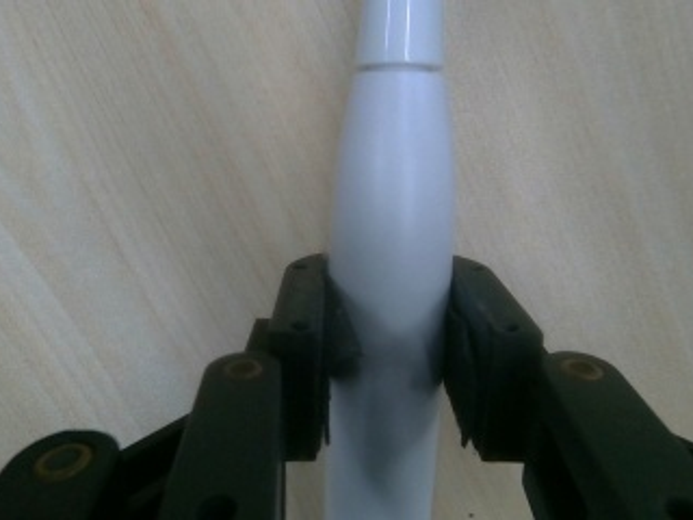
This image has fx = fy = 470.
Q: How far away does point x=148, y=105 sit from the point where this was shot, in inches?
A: 4.4in
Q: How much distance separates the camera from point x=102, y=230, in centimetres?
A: 11.8cm
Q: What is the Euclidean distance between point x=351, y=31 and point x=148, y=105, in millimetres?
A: 52mm
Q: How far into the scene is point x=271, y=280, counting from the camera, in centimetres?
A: 12.2cm
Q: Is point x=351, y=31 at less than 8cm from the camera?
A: no
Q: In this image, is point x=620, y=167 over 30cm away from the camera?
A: no
